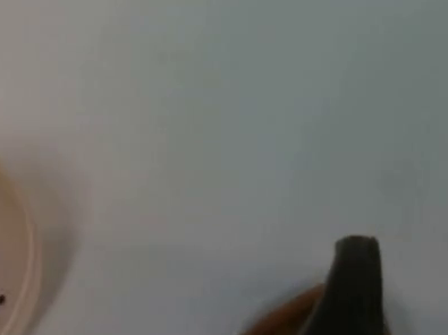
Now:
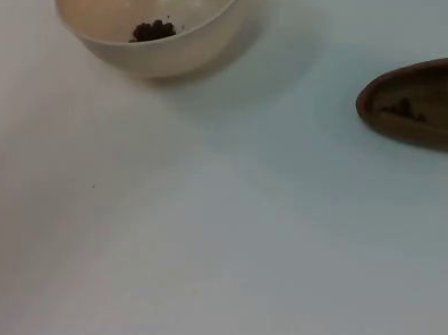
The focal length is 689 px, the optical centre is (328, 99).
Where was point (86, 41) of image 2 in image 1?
out of view
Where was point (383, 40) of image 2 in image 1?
[241, 244]
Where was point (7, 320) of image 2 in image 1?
out of view
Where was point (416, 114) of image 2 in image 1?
out of view
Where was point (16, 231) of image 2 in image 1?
out of view
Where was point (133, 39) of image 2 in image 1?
out of view
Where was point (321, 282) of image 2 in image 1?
out of view
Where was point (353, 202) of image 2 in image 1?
out of view
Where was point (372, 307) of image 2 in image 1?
out of view
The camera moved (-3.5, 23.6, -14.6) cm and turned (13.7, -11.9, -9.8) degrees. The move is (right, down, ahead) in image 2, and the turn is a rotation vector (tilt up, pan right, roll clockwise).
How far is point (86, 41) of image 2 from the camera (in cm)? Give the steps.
Same point in image 1: out of view, so can't triangulate
Depth by eye ≈ 48.4 cm
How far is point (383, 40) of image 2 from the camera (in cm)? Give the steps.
Same point in image 1: (241, 244)
Lens distortion: small
With the camera's turn undone = (241, 244) rotated by (-13.7, 11.9, 9.8) degrees = (343, 420)
Disparity in y = 420 - 40 = 380 px
Pixels from centre = 420 - 99 = 321 px
Depth = (focal length * move down - pixels from centre * move ahead) / disparity = (689 * 23.6 - 321 * (-14.6)) / 380 = (16260.4 - (-4686.6)) / 380 = 20947 / 380 = 55.1 cm
